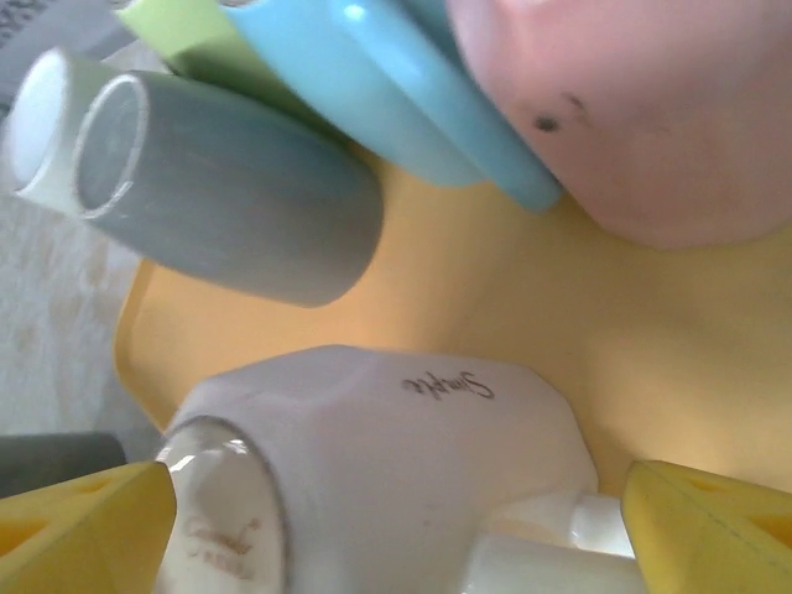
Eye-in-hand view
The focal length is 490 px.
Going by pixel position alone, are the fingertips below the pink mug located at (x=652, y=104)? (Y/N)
Y
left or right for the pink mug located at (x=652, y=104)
right
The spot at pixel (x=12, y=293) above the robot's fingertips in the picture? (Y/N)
Y
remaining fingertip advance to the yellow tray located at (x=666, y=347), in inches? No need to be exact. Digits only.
2
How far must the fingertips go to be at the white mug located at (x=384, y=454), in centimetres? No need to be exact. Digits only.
1
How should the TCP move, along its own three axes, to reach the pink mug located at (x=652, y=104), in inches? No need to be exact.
right 2; up 3; forward 1
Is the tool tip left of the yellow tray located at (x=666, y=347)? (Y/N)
Y
